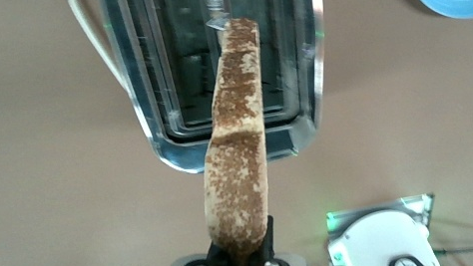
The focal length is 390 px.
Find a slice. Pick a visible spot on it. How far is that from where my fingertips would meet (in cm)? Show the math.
Where the fingertips would meet: at (246, 237), depth ≈ 16.4 cm
Slice: at (236, 138), depth ≈ 13.1 cm
Forward = object depth − fingertip depth = 13.1 − 16.4 = -3.3 cm
Right of the fingertips ≈ -0.1 cm
Down from the fingertips ≈ -4.6 cm
Total distance = √(forward² + right² + down²) = √((-3.3)² + (-0.1)² + (-4.6)²) = 5.7 cm
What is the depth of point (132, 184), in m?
0.56
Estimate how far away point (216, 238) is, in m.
0.13
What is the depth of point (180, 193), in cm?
58.9
